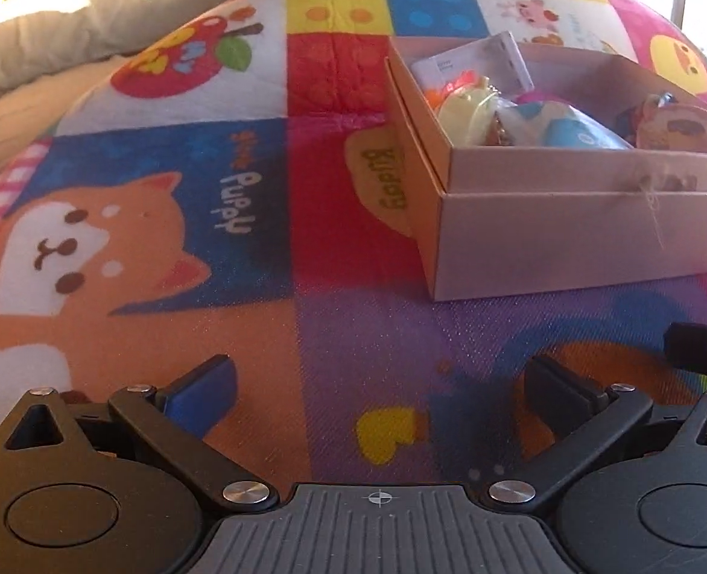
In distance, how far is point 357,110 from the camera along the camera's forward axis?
336 mm

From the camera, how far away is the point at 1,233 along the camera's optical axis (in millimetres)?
217

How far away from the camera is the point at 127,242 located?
0.713 ft

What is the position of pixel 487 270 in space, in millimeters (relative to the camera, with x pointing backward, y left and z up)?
(-170, -52, 6)

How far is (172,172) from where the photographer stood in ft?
0.89

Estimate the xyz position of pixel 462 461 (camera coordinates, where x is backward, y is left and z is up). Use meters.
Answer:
(-0.130, -0.033, -0.055)

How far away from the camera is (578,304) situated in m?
0.18

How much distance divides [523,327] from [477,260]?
34 millimetres

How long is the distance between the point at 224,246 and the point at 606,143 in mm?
190

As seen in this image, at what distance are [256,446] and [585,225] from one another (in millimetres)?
144

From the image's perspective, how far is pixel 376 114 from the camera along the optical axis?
0.33m

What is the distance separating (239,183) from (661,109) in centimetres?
24.2

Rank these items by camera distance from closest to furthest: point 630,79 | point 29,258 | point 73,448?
point 73,448, point 29,258, point 630,79

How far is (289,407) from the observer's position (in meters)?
0.15

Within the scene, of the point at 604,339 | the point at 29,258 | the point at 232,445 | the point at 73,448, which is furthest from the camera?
the point at 29,258

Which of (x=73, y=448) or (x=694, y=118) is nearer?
(x=73, y=448)

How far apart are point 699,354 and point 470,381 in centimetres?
8.7

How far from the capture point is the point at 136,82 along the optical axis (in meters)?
0.32

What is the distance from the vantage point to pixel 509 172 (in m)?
0.14

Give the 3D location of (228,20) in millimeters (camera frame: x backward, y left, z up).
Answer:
(-355, 120, 245)

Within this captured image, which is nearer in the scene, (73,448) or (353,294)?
(73,448)

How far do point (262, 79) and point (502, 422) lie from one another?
311 millimetres

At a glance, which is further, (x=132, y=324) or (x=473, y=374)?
(x=132, y=324)
